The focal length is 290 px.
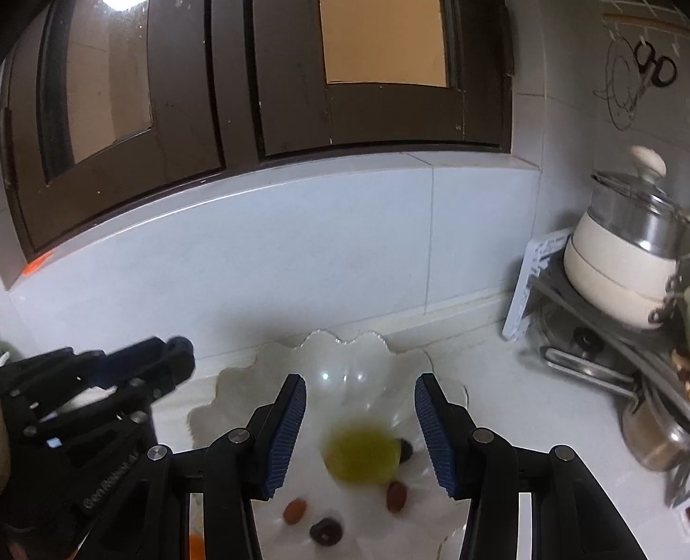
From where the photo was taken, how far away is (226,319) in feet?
1.013

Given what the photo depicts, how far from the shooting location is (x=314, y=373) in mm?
325

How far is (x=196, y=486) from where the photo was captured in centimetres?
5.8

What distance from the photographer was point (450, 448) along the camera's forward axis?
0.221 ft

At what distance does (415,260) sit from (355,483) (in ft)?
0.846

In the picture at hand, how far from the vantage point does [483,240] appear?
1.152 ft

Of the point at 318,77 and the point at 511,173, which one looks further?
the point at 511,173

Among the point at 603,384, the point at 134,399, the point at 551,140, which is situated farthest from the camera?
the point at 551,140

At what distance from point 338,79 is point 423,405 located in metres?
0.332

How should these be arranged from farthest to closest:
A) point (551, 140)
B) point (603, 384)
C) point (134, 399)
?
point (551, 140) > point (603, 384) > point (134, 399)

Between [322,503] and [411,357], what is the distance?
7.16 inches

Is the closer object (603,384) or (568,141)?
(603,384)

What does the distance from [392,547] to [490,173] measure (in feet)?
1.336

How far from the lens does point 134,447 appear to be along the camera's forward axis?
6.8 centimetres

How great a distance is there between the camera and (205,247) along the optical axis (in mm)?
263

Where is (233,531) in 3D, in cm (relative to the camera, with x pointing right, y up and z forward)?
(-2.4, -5.0, 3.9)

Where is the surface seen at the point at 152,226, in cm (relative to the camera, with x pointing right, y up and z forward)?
(-18.9, 5.6, 23.5)

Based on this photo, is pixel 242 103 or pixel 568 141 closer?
pixel 242 103

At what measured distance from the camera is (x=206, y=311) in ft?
0.975

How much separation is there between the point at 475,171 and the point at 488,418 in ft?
0.956

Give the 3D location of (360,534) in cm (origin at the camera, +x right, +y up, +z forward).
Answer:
(1.0, -22.5, 18.3)

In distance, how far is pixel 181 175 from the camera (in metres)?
0.277

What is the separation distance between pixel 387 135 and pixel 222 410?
0.368 metres
